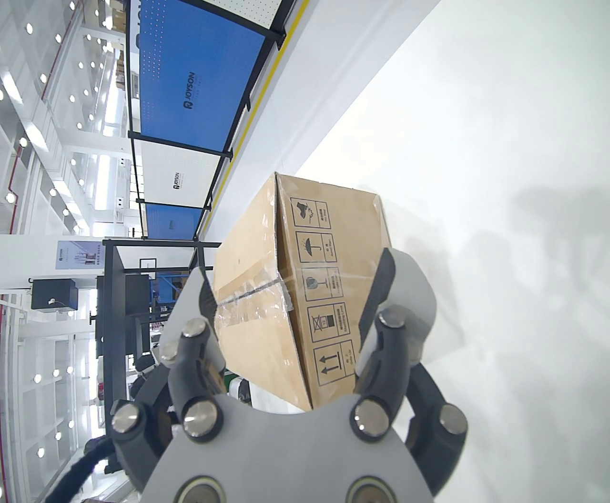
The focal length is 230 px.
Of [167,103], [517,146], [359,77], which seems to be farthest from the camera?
[167,103]

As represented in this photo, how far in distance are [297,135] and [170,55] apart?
4.209ft

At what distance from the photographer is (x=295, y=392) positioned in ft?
0.73

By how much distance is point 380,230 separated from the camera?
307 mm

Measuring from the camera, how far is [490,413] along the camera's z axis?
8.17 inches

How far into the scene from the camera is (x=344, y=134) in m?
0.38

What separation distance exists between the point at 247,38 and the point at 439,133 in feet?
7.54

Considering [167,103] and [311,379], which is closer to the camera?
[311,379]

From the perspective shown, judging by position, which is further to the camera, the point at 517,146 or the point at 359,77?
the point at 359,77

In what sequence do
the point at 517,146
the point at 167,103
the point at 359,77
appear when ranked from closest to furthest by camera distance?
the point at 517,146 < the point at 359,77 < the point at 167,103

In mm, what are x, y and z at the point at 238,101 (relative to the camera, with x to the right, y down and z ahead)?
(-579, -1592, 2301)

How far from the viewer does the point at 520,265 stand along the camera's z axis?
18.9 cm

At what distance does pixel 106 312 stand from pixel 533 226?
1.09 metres

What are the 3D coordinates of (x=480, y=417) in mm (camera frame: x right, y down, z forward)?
(191, 166, 216)

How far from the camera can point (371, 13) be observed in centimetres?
107.0

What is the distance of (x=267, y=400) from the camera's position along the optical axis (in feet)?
2.12

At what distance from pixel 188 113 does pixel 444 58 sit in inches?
108.11

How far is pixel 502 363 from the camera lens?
202mm

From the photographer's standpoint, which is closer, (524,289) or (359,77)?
(524,289)

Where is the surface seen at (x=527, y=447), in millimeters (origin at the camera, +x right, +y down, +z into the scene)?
(213, 174, 179)

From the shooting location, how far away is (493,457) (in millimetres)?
201

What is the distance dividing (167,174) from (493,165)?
3681mm

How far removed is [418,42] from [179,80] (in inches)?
97.28
